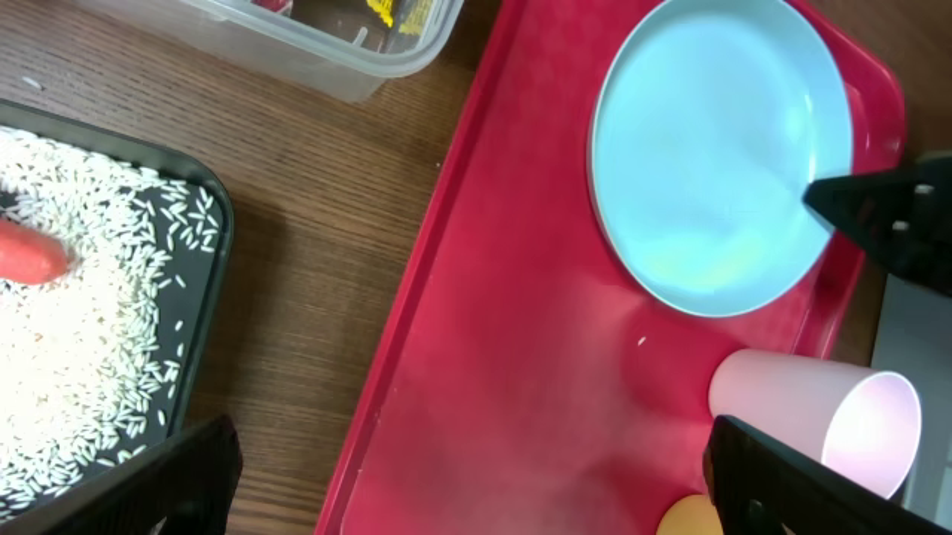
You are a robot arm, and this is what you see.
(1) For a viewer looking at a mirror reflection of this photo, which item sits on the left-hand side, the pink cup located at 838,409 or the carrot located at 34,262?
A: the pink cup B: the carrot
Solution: A
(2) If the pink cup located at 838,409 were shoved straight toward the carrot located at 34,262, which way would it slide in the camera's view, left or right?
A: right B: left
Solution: B
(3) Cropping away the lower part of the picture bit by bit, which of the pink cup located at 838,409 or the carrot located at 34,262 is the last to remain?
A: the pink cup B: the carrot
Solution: B
